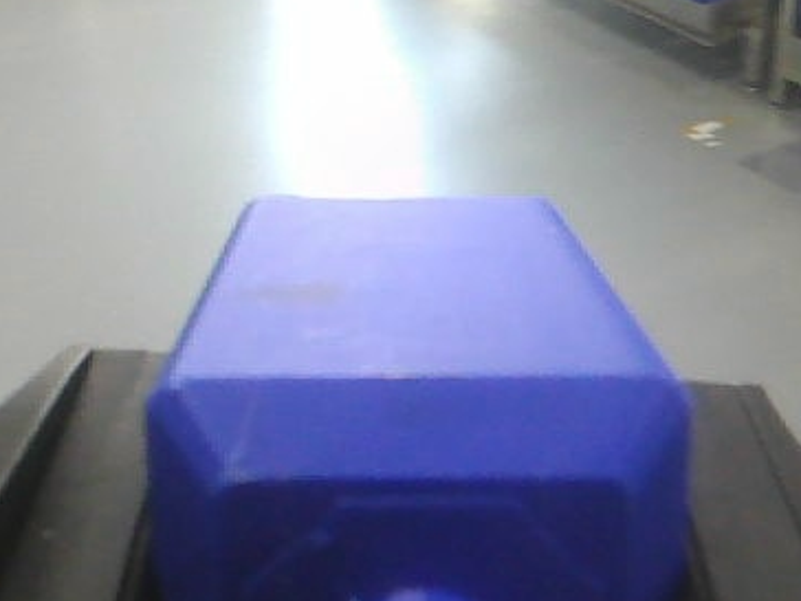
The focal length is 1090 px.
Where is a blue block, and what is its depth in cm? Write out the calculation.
Position in the image: (419, 428)
Edges: (152, 492), (685, 492)
Apparent size = 685 − 152 = 533 px
Actual size ≈ 4.0 cm
Depth = focal length × actual size / apparent size = 1090 × 4.0 / 533 = 8.2 cm
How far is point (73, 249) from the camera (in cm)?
210.6
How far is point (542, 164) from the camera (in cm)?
235.6
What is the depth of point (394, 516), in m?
0.077
